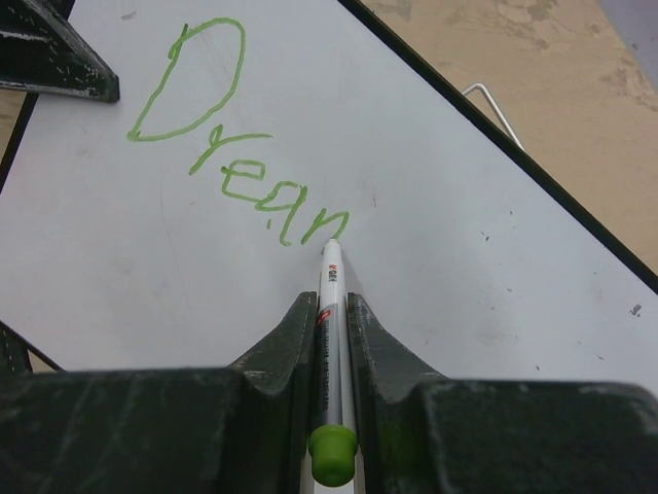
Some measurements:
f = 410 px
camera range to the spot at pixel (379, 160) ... 18.2 centimetres
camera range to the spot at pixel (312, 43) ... 17.2 centimetres
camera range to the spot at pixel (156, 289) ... 23.1 centimetres
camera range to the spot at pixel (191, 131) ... 19.6 centimetres
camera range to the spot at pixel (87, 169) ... 21.6 centimetres
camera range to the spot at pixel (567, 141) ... 43.5 centimetres
